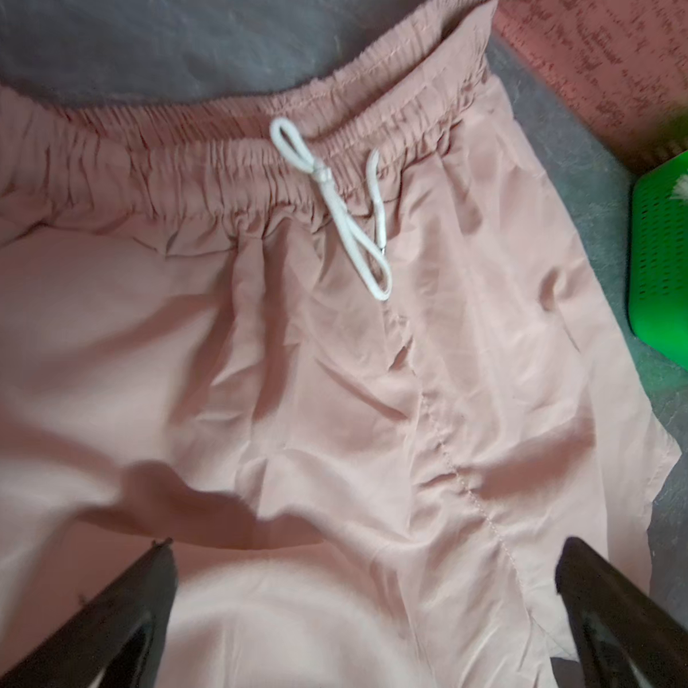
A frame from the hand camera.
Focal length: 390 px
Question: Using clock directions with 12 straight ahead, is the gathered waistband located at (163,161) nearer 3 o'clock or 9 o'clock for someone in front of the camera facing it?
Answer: 3 o'clock.

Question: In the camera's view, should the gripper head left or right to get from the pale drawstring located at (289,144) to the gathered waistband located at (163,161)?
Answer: Left.

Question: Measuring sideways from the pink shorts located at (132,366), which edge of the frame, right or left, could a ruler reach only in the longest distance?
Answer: Right.

